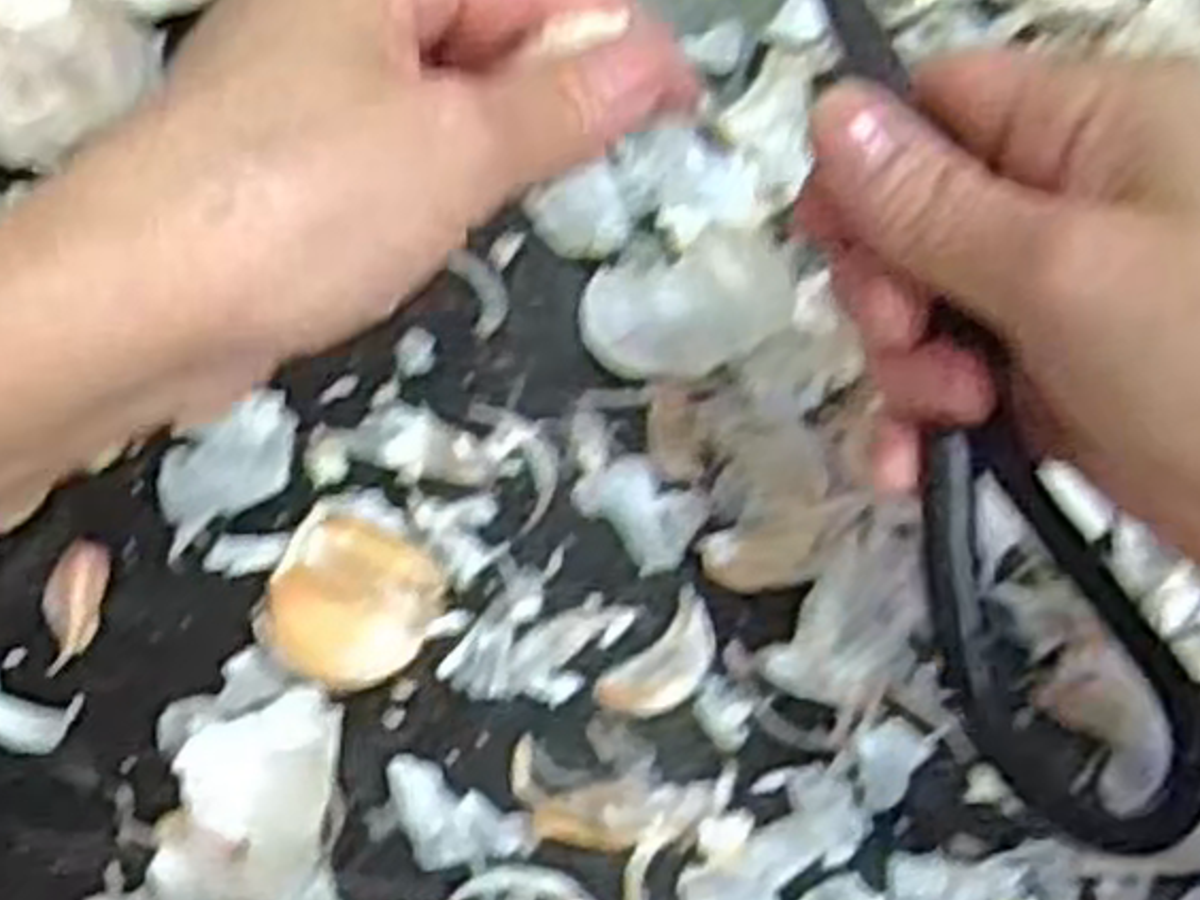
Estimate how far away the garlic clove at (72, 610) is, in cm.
34.7
